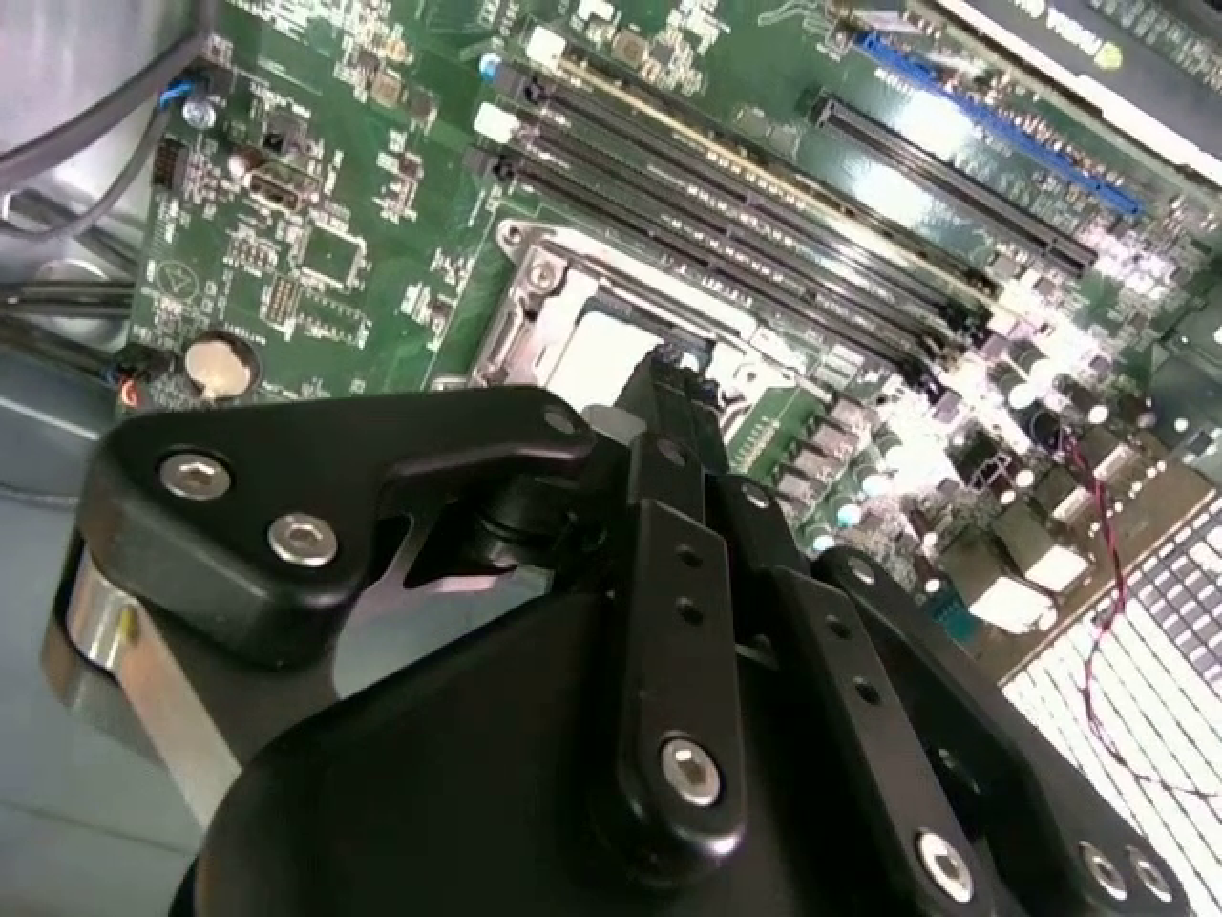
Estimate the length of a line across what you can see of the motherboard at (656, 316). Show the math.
Physical size ~ 32.1 cm
Edge pixels: (134, 316), (1200, 316)
Apparent size = 1200 - 134 = 1066 px
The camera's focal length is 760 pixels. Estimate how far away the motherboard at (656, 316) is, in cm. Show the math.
Distance from the camera = focal length * physical size / apparent size = 760 * 32.1 / 1066 = 22.9 cm
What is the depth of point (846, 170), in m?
0.204
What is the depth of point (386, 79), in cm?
19.4
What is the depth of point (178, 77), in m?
0.179
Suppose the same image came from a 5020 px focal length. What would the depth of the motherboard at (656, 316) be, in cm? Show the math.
Distance from the camera = focal length * physical size / apparent size = 5020 * 32.1 / 1066 = 151.2 cm
